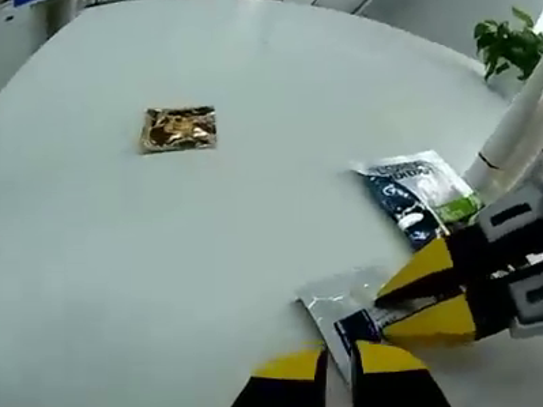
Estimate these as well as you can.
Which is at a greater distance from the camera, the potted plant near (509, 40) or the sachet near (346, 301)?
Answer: potted plant
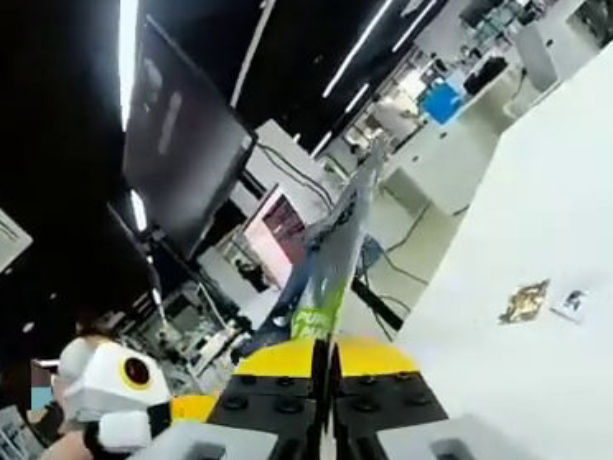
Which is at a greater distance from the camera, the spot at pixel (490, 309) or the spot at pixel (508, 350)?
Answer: spot at pixel (490, 309)
